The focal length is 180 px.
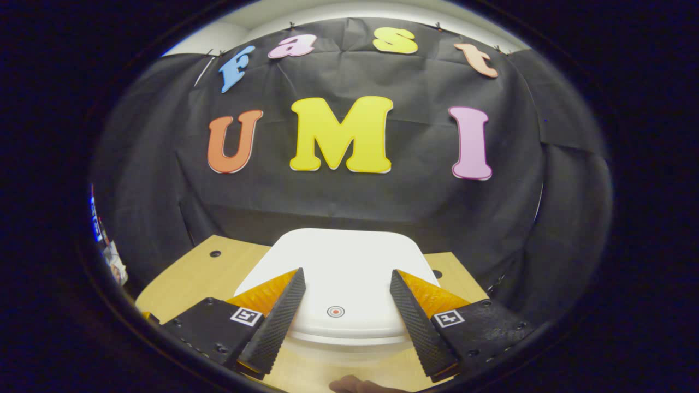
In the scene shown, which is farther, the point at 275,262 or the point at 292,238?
the point at 292,238

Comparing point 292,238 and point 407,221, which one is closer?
point 292,238

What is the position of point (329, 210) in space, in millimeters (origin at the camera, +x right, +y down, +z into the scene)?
(-79, 28, 609)

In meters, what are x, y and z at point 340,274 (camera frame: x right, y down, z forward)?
(-0.012, 0.085, 0.170)

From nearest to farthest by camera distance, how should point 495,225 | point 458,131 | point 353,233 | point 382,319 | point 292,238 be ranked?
1. point 382,319
2. point 292,238
3. point 353,233
4. point 458,131
5. point 495,225

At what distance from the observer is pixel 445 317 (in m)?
0.061

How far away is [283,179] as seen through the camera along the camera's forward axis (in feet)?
1.961

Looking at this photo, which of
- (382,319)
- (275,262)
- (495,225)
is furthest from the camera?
(495,225)

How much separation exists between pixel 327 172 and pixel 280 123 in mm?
283

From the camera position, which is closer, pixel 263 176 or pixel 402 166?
pixel 402 166

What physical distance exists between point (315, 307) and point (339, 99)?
0.622 meters

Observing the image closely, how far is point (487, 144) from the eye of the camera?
17.28 inches

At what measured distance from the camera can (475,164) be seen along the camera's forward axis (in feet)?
1.524

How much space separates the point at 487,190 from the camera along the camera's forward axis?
0.501m

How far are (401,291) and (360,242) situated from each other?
0.432 ft

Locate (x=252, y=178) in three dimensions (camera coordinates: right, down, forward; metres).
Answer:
(-0.387, -0.109, 0.595)

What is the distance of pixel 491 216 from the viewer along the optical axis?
533mm

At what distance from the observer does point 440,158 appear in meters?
0.494

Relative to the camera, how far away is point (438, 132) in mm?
475

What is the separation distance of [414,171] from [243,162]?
2.071 ft

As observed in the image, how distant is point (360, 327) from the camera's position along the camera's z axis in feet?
0.327

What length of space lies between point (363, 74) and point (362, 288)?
0.693m

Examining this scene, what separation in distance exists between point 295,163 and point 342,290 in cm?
53.6
